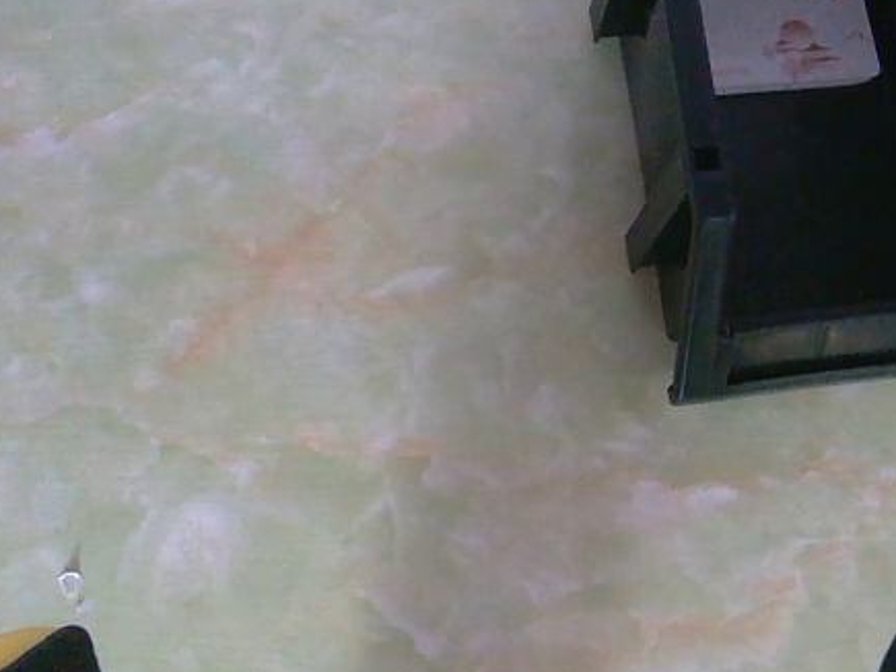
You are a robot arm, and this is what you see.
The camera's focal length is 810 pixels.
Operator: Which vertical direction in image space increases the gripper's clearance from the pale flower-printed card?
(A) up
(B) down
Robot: (B)
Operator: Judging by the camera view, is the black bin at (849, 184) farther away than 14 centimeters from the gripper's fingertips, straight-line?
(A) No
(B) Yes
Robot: (B)
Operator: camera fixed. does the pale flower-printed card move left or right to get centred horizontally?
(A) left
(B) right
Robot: (A)
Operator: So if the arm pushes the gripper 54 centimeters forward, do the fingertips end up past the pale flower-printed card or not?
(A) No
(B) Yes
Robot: (B)
